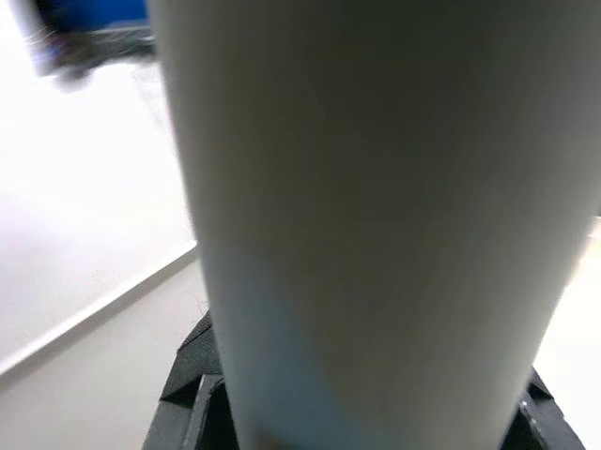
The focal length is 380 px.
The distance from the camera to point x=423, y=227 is 66 millimeters.
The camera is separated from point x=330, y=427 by 89 millimeters.
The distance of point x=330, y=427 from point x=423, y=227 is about 55 millimeters.
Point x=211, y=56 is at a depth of 63 millimeters.
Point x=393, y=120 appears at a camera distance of 62 millimeters.
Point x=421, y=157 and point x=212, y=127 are 36 millimeters apart.
